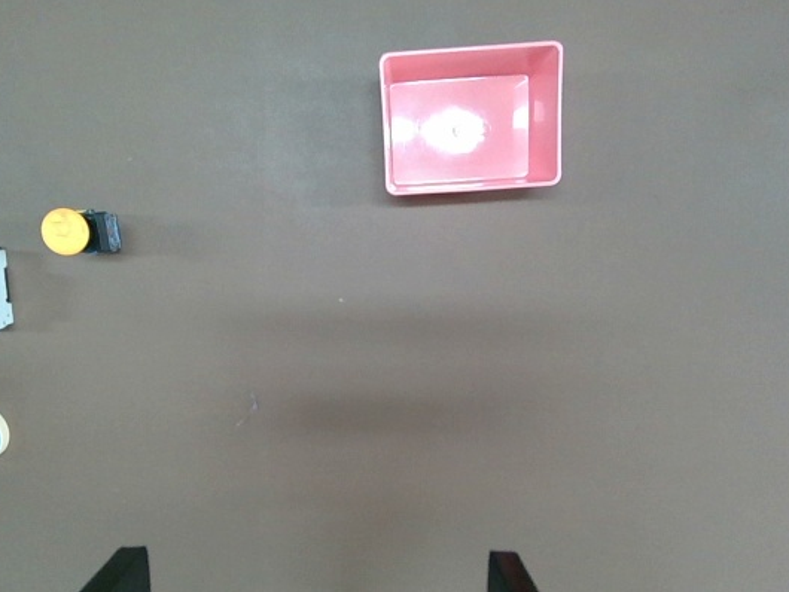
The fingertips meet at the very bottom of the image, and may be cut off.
What's the left-right, up-down, front-back correction to get the jaws on the yellow button?
A. left by 23 centimetres, up by 12 centimetres, forward by 33 centimetres
B. right by 23 centimetres, down by 12 centimetres, forward by 33 centimetres
C. left by 23 centimetres, down by 12 centimetres, forward by 33 centimetres
D. right by 23 centimetres, up by 12 centimetres, forward by 33 centimetres
A
